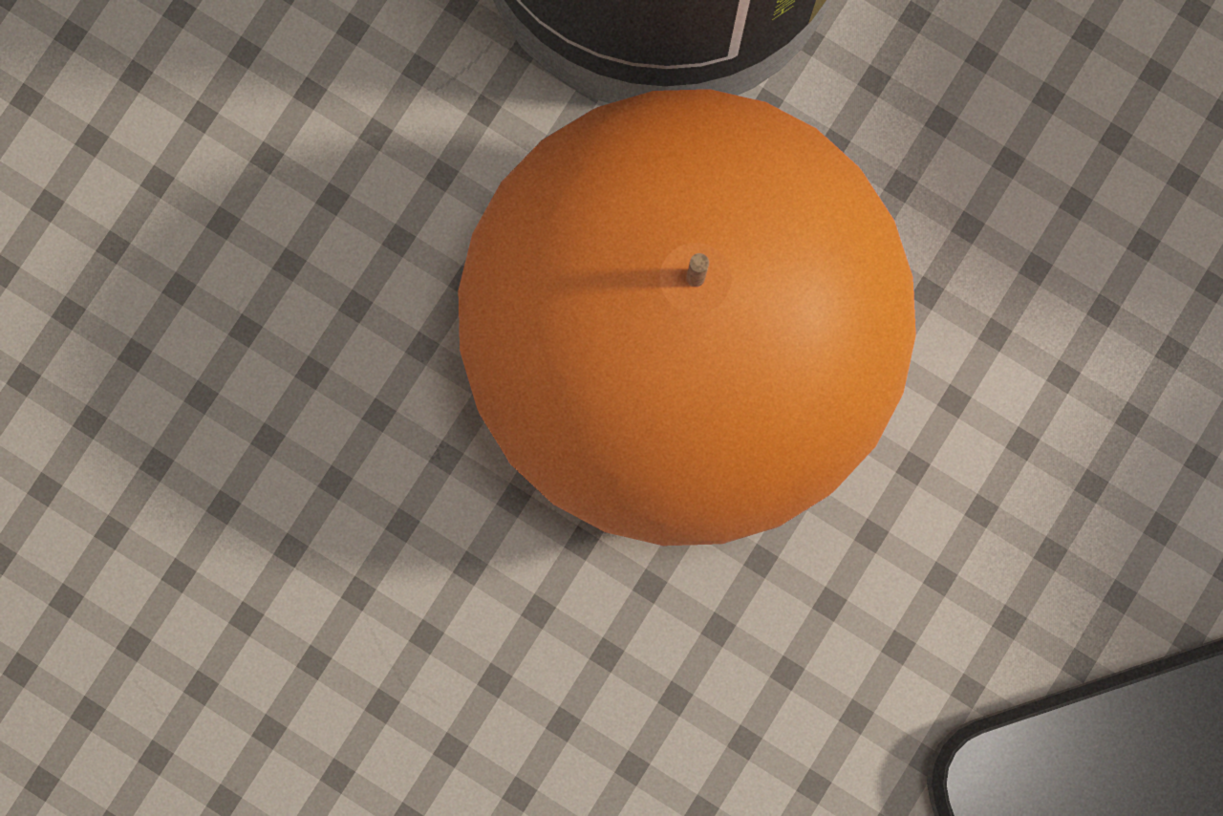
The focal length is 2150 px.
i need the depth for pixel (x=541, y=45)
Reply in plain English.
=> The camera is 339 millimeters from pixel (x=541, y=45).
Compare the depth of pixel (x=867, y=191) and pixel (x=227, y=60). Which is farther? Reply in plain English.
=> That would be pixel (x=227, y=60).
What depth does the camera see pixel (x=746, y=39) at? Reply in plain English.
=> Roughly 320 millimeters.
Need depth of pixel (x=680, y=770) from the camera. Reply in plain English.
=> It's 337 millimeters away.
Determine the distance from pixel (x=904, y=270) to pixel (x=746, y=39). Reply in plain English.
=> Estimated: 45 millimeters.
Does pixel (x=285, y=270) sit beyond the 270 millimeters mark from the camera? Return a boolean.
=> True
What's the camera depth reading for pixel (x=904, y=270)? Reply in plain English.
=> Estimated at 303 millimeters.
